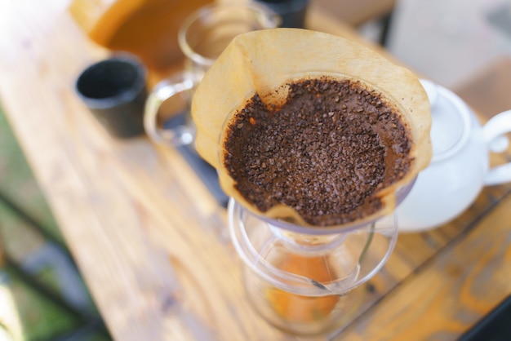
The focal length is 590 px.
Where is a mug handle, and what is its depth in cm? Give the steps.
Pixel: (154, 107)
Opposite edges: (166, 143), (171, 76)
Apparent size = √((171 − 166)² + (143 − 76)²) = 67 px
True size ≈ 5.8 cm
Distance from the camera = focal length × true size ÷ apparent size = 590 × 5.8 ÷ 67 = 51.1 cm
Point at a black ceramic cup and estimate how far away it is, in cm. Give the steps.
Pixel: (115, 94)
Opposite edges: (104, 60), (130, 136)
Apparent size = √((130 − 104)² + (136 − 60)²) = 80 px
True size ≈ 7.3 cm
Distance from the camera = focal length × true size ÷ apparent size = 590 × 7.3 ÷ 80 = 53.8 cm
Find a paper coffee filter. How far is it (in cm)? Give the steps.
Pixel: (299, 63)
Opposite edges: (197, 89), (427, 99)
Apparent size = √((427 − 197)² + (99 − 89)²) = 230 px
True size ≈ 13.7 cm
Distance from the camera = focal length × true size ÷ apparent size = 590 × 13.7 ÷ 230 = 35.1 cm
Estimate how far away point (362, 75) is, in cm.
35.1
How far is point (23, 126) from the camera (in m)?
0.581
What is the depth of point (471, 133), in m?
0.406
